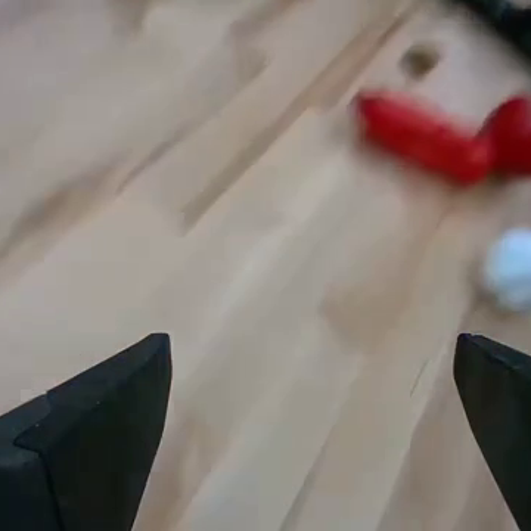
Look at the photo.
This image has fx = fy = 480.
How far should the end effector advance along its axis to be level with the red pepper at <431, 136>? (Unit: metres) ~0.274 metres.
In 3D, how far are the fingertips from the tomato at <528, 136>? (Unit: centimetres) ~34.4 centimetres.
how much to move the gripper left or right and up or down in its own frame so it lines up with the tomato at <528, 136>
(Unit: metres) Right 0.188 metres, up 0.027 metres.
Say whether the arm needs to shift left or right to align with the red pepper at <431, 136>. Right.
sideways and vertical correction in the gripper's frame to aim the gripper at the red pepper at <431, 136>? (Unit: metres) Right 0.108 metres, up 0.028 metres.
